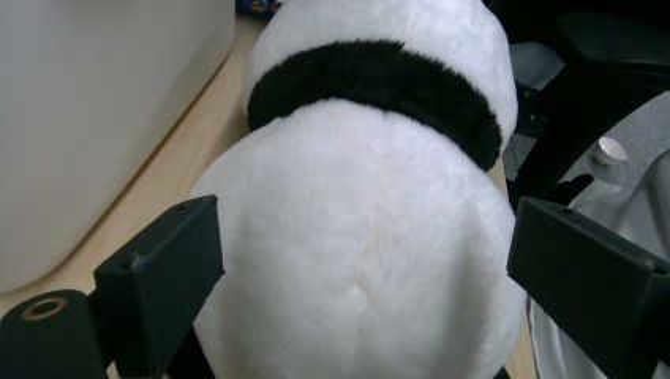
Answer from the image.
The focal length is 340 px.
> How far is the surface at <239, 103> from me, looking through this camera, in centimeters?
Approximately 26.3 cm
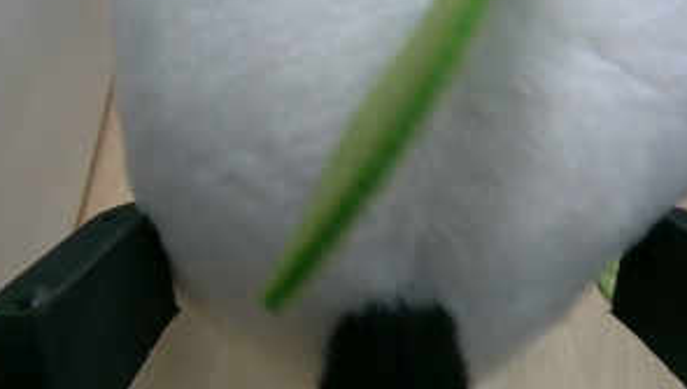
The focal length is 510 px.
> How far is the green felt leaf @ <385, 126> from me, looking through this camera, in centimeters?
Approximately 6.6 cm
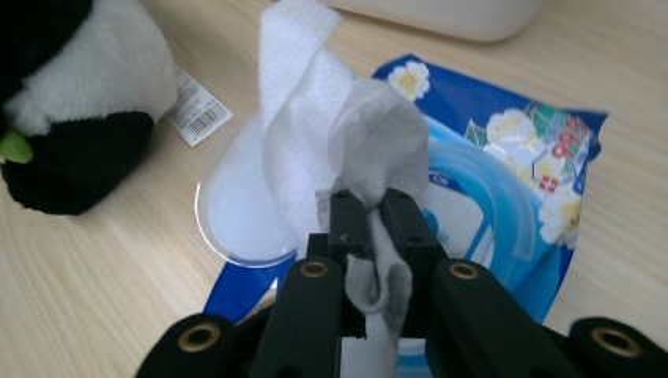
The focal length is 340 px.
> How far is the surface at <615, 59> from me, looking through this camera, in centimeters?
Approximately 22.8 cm
